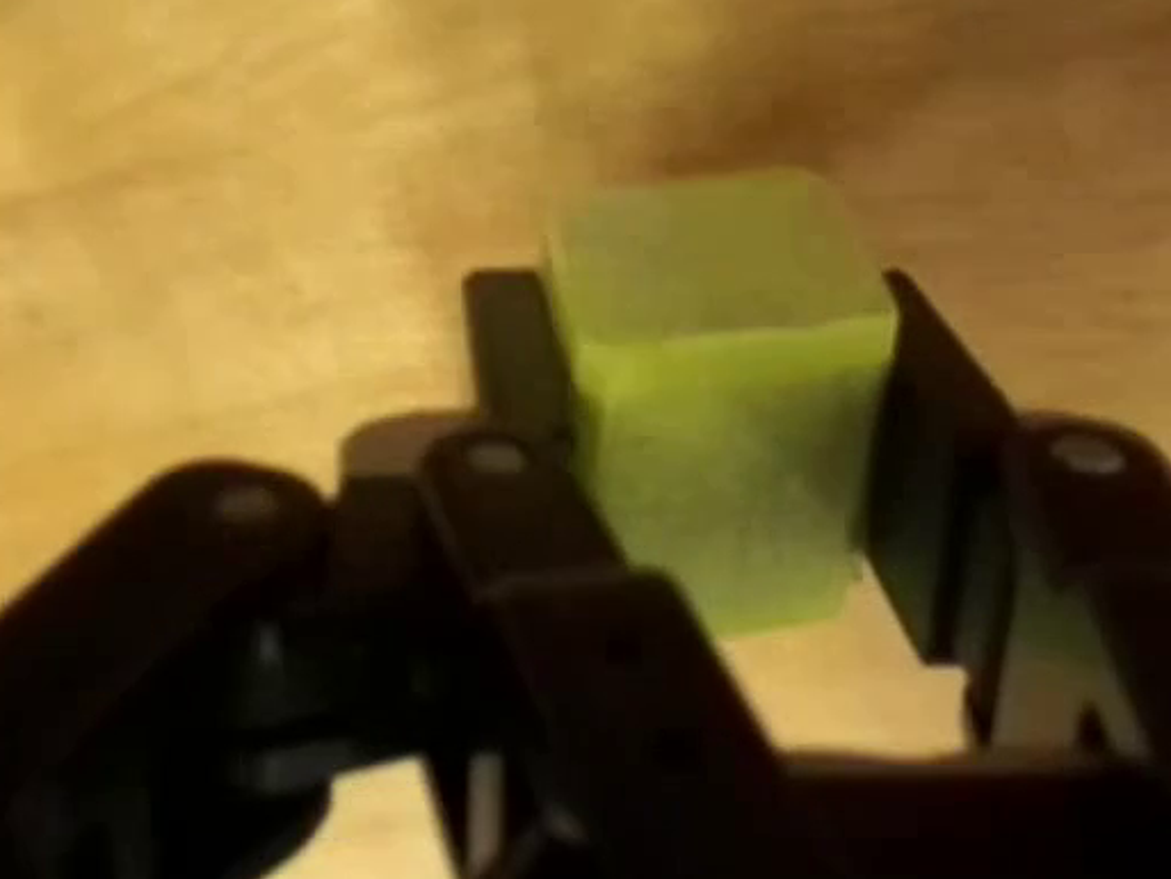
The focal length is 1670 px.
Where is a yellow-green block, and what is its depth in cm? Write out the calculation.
Location: (715, 277)
Endpoints: (701, 180), (776, 624)
Size in the image = √((776 - 701)² + (624 - 180)²) = 450 px
Physical size ≈ 4.3 cm
Depth = focal length × physical size / size in the image = 1670 × 4.3 / 450 = 16.0 cm
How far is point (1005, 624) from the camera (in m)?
0.126
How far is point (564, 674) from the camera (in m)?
0.094
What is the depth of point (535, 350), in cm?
14.9
